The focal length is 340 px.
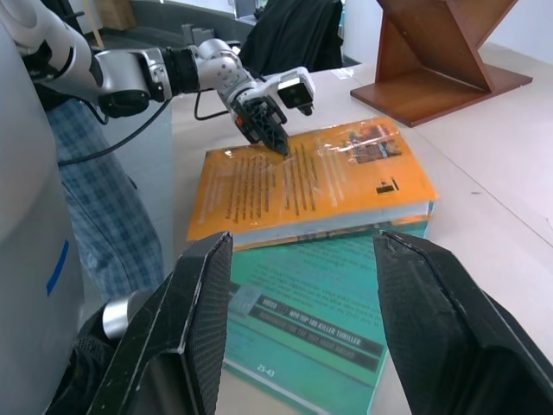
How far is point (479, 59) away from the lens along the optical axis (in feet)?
1.70

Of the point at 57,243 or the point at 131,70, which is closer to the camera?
the point at 57,243

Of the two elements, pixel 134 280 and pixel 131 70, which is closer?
pixel 131 70

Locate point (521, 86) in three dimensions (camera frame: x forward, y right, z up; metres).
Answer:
(0.600, 0.444, 0.215)

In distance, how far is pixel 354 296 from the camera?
29.7 cm

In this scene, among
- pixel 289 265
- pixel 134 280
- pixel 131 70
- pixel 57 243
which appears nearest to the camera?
pixel 57 243

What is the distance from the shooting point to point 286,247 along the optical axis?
1.164 ft

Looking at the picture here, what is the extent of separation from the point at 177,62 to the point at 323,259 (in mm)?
328

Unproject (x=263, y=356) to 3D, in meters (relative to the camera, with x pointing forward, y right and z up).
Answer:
(0.273, -0.006, -0.118)

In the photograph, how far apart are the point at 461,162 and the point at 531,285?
0.643 feet

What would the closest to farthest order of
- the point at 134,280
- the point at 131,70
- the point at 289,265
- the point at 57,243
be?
the point at 57,243 < the point at 289,265 < the point at 131,70 < the point at 134,280

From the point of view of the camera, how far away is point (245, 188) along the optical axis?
0.38 m

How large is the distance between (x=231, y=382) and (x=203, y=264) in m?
0.23

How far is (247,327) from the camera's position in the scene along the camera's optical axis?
0.29 m

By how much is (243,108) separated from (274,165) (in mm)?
102

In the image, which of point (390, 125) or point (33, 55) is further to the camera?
point (390, 125)

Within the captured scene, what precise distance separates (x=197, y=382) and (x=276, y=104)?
433 mm

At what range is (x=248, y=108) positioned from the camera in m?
0.44

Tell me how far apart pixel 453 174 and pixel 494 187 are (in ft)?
0.16

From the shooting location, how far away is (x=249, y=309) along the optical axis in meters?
0.31

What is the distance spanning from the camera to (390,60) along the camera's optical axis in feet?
2.15

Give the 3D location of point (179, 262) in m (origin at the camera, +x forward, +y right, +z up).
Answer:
(0.076, -0.020, -0.012)

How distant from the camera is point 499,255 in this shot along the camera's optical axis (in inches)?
13.16
